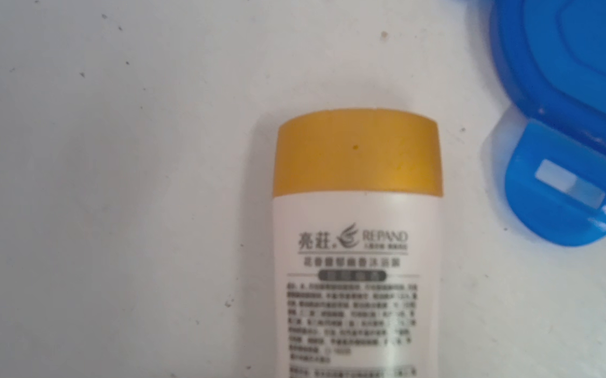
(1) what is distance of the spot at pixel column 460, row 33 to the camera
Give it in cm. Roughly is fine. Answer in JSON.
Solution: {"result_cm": 10}
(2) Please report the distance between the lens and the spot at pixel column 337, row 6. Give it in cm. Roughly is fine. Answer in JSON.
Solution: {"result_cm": 11}
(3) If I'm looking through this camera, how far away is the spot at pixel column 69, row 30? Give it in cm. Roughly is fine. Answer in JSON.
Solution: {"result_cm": 13}
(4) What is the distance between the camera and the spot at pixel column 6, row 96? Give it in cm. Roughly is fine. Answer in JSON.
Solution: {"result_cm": 13}
